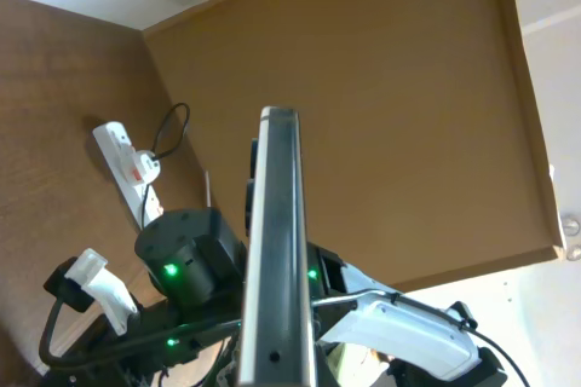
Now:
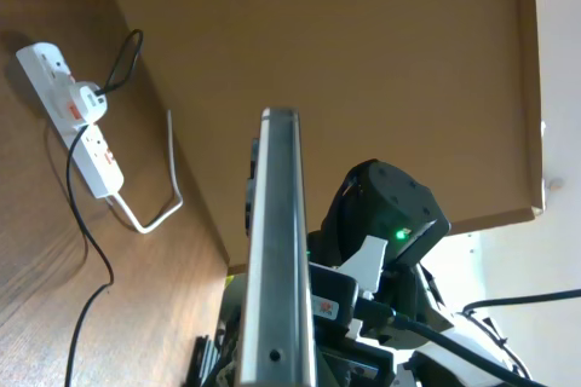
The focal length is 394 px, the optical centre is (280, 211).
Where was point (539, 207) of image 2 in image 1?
[559, 245]
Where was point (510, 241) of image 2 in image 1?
[549, 288]
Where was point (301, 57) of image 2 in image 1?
[322, 120]
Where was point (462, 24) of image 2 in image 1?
[464, 84]
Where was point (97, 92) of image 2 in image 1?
[153, 158]
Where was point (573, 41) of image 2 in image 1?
out of view
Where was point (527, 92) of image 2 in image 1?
[532, 139]
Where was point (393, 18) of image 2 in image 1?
[402, 83]
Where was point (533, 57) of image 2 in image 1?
[532, 108]
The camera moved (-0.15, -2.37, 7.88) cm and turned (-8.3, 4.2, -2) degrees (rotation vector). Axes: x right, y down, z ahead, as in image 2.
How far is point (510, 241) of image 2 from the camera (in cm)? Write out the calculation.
In image 1: (549, 288)
Lens distortion: small
With the camera's turn undone = (549, 288) rotated by (8.3, -4.2, 2) degrees = (503, 236)
Parallax in x = 503 - 510 = -7 px, too small to triangulate
Depth ≈ 304.3 cm
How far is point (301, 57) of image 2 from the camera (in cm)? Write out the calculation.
In image 1: (322, 120)
Lens distortion: small
With the camera's turn undone = (322, 120) rotated by (8.3, -4.2, 2) degrees = (298, 59)
Parallax in x = 298 - 301 = -3 px, too small to triangulate
Depth ≈ 83.7 cm
